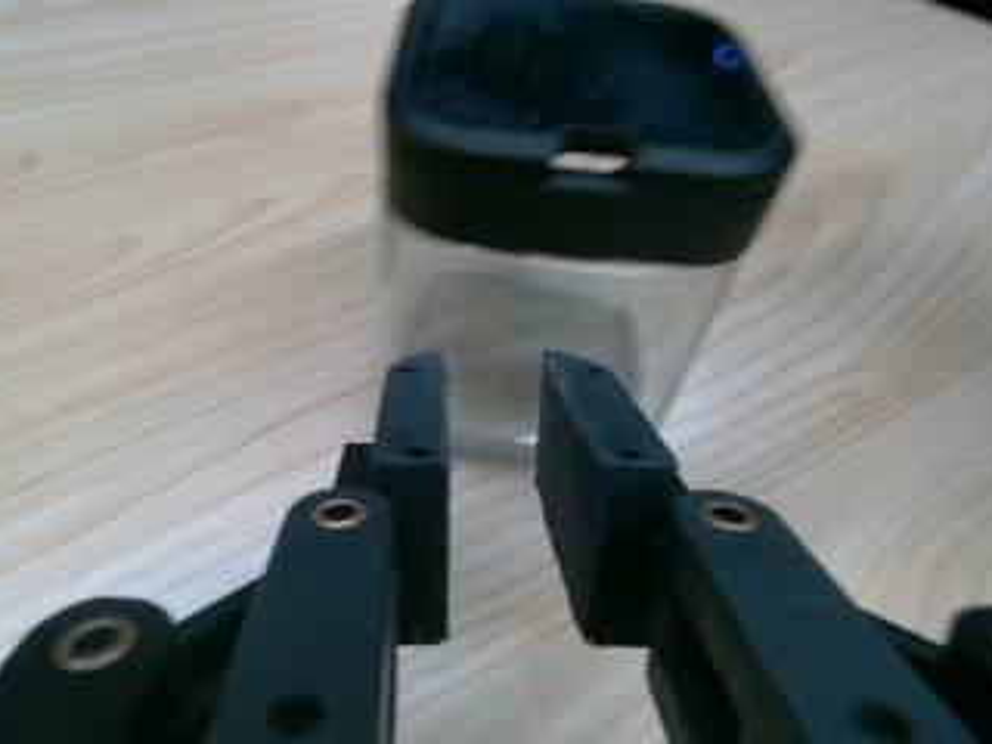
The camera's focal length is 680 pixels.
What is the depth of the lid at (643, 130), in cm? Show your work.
Real size ≈ 6.7 cm
Endpoints: (388, 115), (790, 140)
Size in pixels = sqrt((790 - 388)^2 + (140 - 115)^2) = 403 px
Depth = focal length * real size / size in pixels = 680 * 6.7 / 403 = 11.3 cm
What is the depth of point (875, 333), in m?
0.209
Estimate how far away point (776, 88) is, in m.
0.326
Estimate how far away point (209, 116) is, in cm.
27.9
